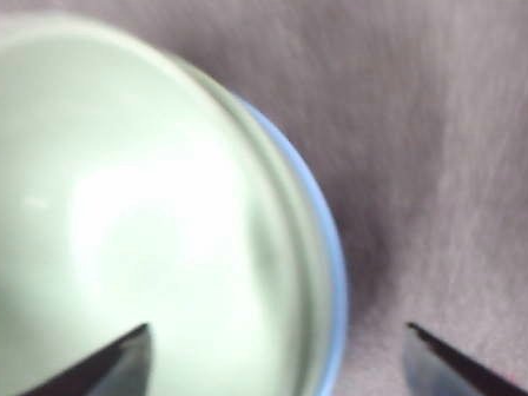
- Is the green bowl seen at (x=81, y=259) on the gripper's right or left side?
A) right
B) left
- B) left
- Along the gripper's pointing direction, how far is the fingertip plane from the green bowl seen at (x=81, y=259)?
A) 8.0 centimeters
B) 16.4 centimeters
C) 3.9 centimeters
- A) 8.0 centimeters
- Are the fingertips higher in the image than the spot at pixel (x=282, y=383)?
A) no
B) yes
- B) yes
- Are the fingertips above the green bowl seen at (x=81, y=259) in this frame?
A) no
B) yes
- A) no
